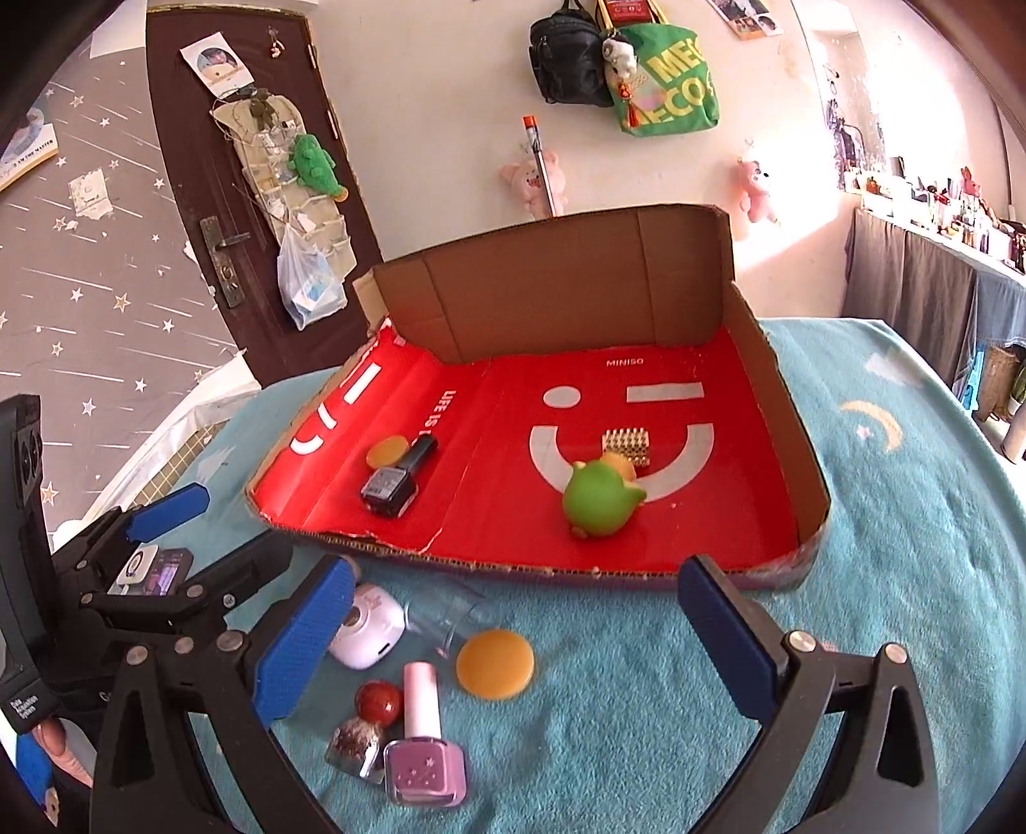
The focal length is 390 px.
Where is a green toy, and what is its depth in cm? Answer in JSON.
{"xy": [600, 502], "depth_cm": 20.5}
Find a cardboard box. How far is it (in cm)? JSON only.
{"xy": [625, 282], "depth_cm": 32.5}
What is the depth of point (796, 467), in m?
0.156
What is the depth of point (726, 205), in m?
1.003
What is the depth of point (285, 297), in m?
0.908
